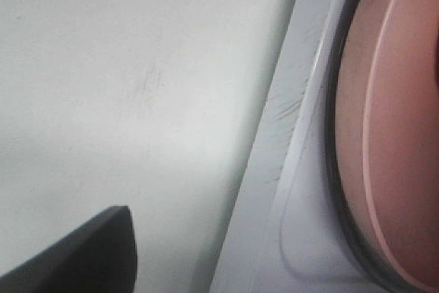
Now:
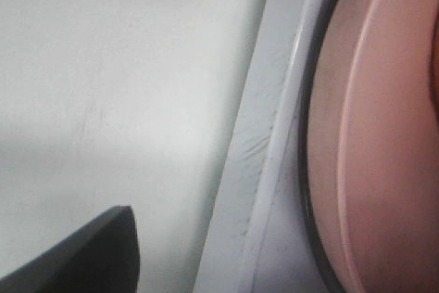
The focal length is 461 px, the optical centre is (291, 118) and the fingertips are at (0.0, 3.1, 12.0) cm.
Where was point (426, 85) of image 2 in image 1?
[432, 67]
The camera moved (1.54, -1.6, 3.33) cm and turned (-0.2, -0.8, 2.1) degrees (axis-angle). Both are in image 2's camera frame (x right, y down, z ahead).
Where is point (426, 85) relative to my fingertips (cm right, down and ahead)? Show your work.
Match in image 1: (432, 67)
Lens distortion: small
Without the rotation = (432, 67) rotated by (0.2, 0.8, -2.1) degrees = (437, 60)
Disparity in y = 60 − 85 = -25 px
Pixels from centre = 60 − 118 = -58 px
Depth = (focal length × move down − pixels from centre × move ahead) / disparity = (461 × (-1.6) − (-58) × 3.33) / (-25) = (-737.6 − (-193.14)) / (-25) = -544.46 / (-25) = 21.8 cm
Right of the camera = (x − centre x) × depth / focal length = (426 − 291) × 21.8 / 461 = 6.4 cm
Down from the camera = (y − centre y) × depth / focal length = (85 − 118) × 21.8 / 461 = -1.6 cm
From the fingertips = (right, down, depth) − fingertips = (6.4, -1.6, 21.8) − (0.0, 3.1, 12.0) = (6.4, -4.7, 9.8) cm
If I closed now, would that point be between the fingertips? no
